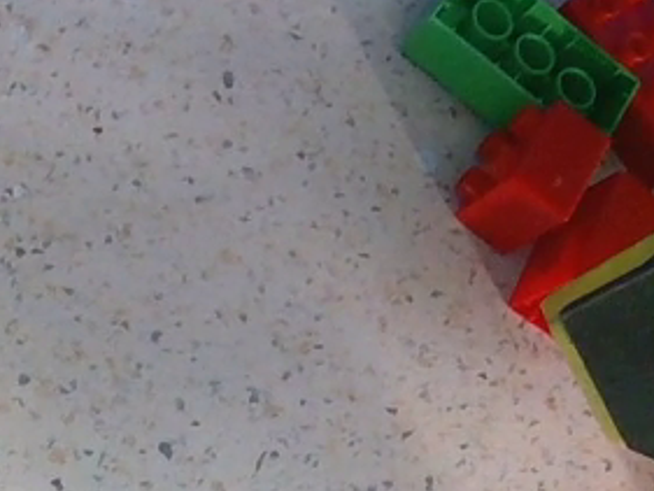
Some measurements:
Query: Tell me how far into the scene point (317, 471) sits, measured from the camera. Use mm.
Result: 233 millimeters.
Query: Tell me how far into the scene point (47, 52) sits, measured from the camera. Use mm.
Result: 240 millimeters.
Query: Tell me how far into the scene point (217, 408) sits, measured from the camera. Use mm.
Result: 228 millimeters.
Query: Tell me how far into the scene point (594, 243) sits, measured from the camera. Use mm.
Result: 251 millimeters.
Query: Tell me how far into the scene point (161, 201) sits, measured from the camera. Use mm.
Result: 239 millimeters.
